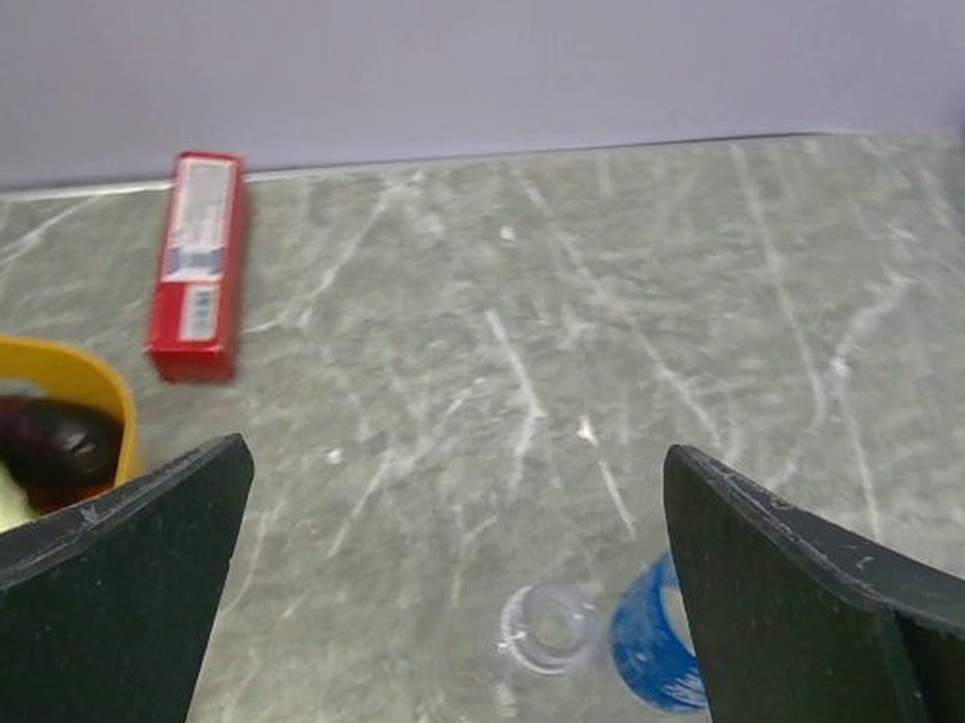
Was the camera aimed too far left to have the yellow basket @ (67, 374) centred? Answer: no
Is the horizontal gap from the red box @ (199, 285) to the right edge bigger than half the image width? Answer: yes
